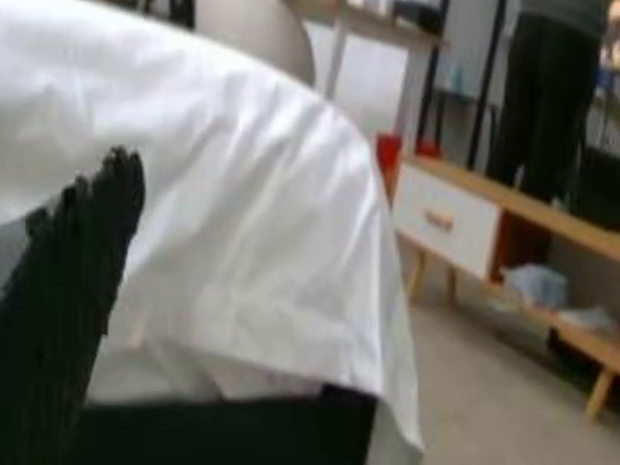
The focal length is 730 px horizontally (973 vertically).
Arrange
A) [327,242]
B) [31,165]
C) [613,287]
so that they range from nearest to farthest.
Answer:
[31,165] → [327,242] → [613,287]

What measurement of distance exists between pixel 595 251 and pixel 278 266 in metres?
1.614

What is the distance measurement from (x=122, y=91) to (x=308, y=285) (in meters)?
0.192

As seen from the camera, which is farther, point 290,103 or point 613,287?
point 613,287

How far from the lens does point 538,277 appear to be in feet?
6.535

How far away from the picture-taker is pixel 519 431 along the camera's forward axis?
169.9cm

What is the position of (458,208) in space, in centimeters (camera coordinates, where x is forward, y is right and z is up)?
(216.1, 46.2, 6.0)

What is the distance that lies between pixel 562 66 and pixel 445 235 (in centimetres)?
77.7

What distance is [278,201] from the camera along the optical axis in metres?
0.597

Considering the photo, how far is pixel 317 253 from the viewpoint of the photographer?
0.618 metres

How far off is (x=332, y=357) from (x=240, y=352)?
85mm

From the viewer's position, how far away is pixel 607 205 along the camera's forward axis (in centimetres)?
204.2

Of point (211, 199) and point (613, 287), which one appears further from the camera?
point (613, 287)

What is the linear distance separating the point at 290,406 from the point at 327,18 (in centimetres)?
226.1

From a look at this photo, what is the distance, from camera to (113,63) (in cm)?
53.9

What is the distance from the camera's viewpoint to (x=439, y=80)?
151.63 inches

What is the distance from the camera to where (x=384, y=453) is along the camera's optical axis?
710mm

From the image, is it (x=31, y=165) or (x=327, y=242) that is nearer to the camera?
(x=31, y=165)

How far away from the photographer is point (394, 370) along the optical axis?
2.189ft

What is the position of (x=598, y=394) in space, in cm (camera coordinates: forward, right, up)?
(186.5, 77.4, -32.3)

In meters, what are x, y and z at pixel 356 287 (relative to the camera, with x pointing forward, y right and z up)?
(0.634, 0.043, -0.034)

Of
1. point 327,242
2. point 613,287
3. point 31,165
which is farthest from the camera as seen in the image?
point 613,287

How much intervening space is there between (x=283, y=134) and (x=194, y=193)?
9.2 cm
